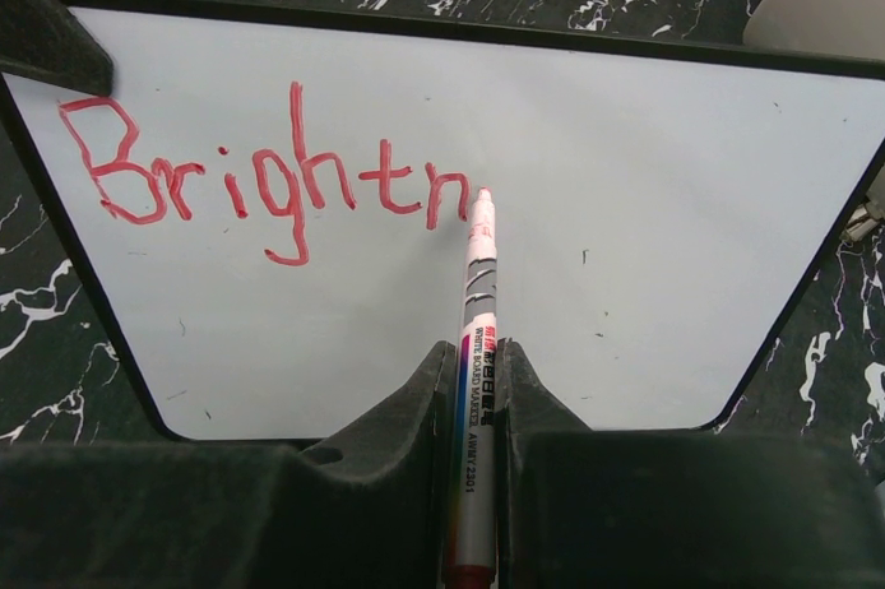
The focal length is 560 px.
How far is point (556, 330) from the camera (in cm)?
25.0
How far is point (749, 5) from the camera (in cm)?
43.3
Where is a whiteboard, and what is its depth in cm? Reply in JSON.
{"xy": [672, 168], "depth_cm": 20.2}
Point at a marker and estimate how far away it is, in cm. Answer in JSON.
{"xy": [469, 538], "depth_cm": 9.7}
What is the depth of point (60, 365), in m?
0.291
